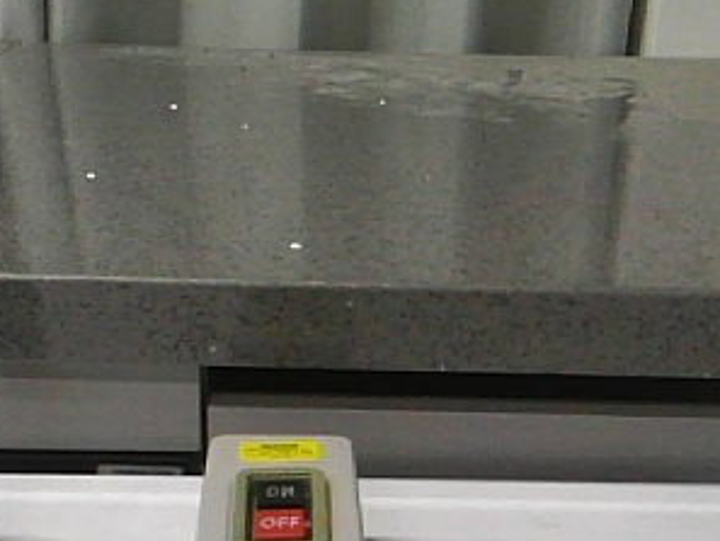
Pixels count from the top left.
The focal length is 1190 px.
Is the spot at (641, 8) further away from the camera than the spot at (515, 221)?
1: No
2: Yes

2

In this image, which is closer: the spot at (473, 61) or the spot at (524, 476)?
1: the spot at (473, 61)
2: the spot at (524, 476)

2

Not the pixel distance, the real one: how far is the spot at (473, 61) from the spot at (515, 221)?
1: 492 mm
2: 1077 mm

1

At what distance from the camera does the spot at (604, 503) appear?
1: 166 mm
2: 295 mm
3: 522 mm
4: 94 mm

3

Tell me if the spot at (418, 355) is nearer to the camera than 230 mm.
1: Yes
2: No

2

Is the spot at (299, 32) less than 600 mm out from the lens?
1: No
2: Yes

1

What's the straight distance from the spot at (604, 503) over to the spot at (641, 8)?
1: 714 mm
2: 1269 mm

1

